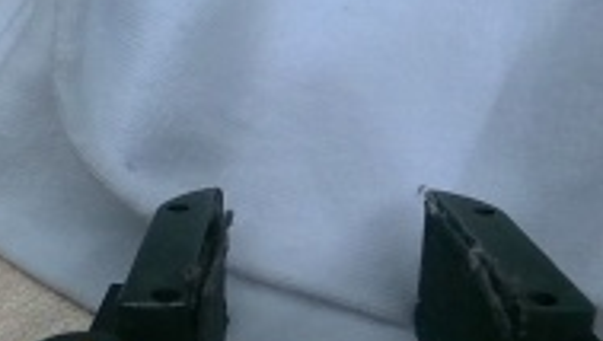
please estimate depth for the sock near 476,68
I need it in metres. 0.119
distance the sock near 476,68 and the point at 231,20
I need it in metres. 0.042
how far is it the point at 1,27 to the point at 275,49
I need it in metres. 0.048
Quick sanity check: the point at 49,94 more than 0.2 meters out from the camera? (Y/N) N
